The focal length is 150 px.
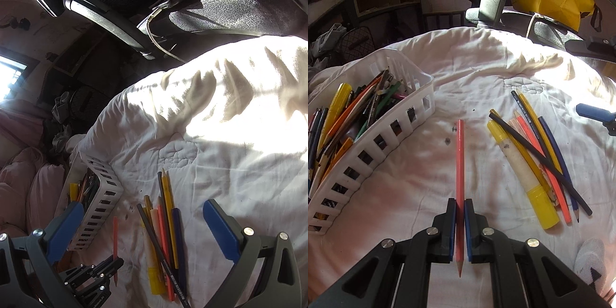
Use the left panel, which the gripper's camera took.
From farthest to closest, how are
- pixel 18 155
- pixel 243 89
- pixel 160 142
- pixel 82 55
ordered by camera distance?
pixel 82 55
pixel 18 155
pixel 160 142
pixel 243 89

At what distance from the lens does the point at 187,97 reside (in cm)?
14.4

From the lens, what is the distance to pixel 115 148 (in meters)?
0.317

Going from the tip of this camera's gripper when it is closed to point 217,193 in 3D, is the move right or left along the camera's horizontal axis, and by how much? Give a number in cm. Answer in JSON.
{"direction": "right", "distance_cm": 7.1}

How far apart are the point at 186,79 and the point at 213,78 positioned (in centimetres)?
3.0

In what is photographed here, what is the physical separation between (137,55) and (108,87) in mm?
477

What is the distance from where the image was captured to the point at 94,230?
29.4cm

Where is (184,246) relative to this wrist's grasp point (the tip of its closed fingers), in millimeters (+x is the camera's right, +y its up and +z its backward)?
(45, -66, -16)

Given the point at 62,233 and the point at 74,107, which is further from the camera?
the point at 74,107

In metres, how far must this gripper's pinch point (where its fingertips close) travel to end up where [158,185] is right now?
0.082

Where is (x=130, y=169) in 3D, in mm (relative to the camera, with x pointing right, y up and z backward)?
(-46, -30, -283)

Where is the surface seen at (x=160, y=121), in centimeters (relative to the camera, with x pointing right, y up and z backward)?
(0.8, 4.3, -18.6)

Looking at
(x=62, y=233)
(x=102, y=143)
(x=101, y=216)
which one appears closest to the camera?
(x=62, y=233)

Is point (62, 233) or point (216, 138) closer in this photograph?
point (62, 233)

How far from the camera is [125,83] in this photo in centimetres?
124.3

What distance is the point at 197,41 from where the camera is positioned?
174 mm

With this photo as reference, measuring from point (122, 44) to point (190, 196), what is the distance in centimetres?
171.3

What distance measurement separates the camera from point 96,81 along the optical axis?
111.0 cm

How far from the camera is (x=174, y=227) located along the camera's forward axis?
0.158 m

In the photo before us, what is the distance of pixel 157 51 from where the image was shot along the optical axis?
0.803ft

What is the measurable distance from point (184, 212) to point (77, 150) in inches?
15.57

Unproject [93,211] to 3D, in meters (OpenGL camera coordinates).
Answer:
(-0.123, -0.117, -0.264)

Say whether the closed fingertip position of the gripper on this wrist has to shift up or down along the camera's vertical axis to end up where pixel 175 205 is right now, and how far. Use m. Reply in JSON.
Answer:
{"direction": "down", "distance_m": 0.022}

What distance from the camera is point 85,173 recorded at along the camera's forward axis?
342 millimetres

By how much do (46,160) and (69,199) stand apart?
1.604ft

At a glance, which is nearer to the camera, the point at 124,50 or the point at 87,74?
the point at 87,74

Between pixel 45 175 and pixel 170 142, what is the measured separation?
1.593ft
